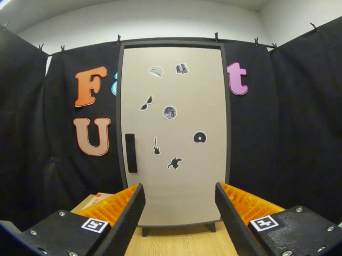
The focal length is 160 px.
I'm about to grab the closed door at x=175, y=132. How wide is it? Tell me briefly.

The real width of the closed door at x=175, y=132 is roughly 14.3 inches.

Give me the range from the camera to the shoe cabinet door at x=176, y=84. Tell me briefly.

The range from the camera to the shoe cabinet door at x=176, y=84 is 20.9 inches.

